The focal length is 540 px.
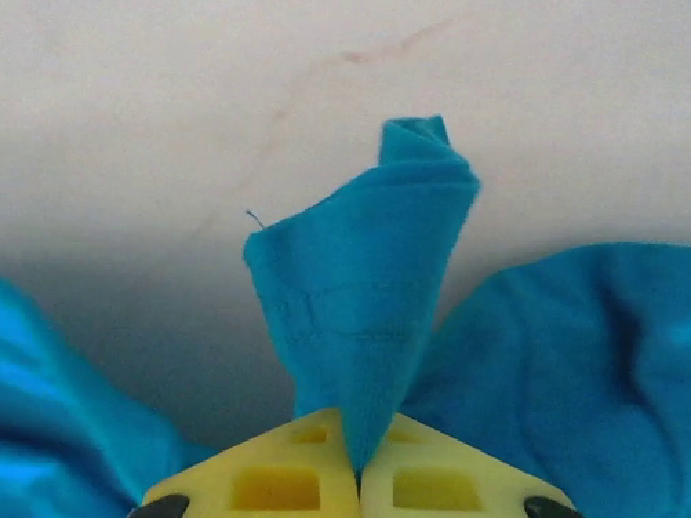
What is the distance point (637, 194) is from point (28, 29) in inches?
11.33

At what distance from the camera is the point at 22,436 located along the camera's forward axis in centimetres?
25.6

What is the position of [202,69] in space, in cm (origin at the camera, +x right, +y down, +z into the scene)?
(-6.5, -8.6, 24.4)

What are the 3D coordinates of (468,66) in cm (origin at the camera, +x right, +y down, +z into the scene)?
(5.1, -8.0, 22.1)

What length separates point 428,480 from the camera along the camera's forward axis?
2.89 inches

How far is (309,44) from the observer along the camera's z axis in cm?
23.3

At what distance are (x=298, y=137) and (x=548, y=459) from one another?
16.7cm

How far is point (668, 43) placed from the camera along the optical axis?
0.206 meters

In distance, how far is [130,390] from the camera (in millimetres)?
271

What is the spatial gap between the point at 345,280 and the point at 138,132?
8.08 inches

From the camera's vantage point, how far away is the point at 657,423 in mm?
200

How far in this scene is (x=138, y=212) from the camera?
25.8 cm

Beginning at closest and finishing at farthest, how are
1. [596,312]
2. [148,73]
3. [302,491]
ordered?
1. [302,491]
2. [596,312]
3. [148,73]

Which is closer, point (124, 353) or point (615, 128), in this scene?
point (615, 128)

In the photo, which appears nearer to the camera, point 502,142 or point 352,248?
point 352,248

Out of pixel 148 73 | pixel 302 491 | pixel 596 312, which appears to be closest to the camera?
pixel 302 491

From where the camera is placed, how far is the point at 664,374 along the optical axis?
20.0cm

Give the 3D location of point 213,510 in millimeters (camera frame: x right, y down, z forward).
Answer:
(-15, 29, 63)

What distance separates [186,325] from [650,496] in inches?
8.04

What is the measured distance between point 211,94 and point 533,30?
0.141 metres

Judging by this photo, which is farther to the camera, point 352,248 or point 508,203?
point 508,203

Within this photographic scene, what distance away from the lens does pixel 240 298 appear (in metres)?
0.253
